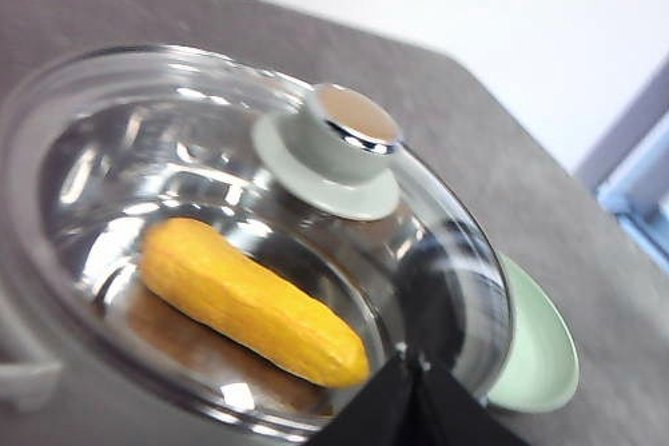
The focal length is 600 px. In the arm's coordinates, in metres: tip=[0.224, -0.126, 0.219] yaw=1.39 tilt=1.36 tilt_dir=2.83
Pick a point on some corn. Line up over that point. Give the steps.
Corn: at (249, 299)
Spot straight below the gripper: below the image
Error right in the image ≈ -0.023 m
Error up in the image ≈ 0.145 m
Image right, in the arm's axes = (cos(yaw), sin(yaw)) = (cos(1.39), sin(1.39)) = (0.180, 0.984)
Image up, in the arm's axes = (-sin(yaw), cos(yaw)) = (-0.984, 0.180)
Move = error right · image right + error up · image up = -0.023 · (0.180, 0.984) + 0.145 · (-0.984, 0.180) = (-0.147, 0.003) m
Goal = tip + move = (0.224, -0.126) + (-0.147, 0.003) = (0.077, -0.123) m
Length of the move = √((-0.147)² + 0.003²) = 0.147 m
Lined up to begin with (within 0.02 m)? 0.147 ≥ 0.02, so no
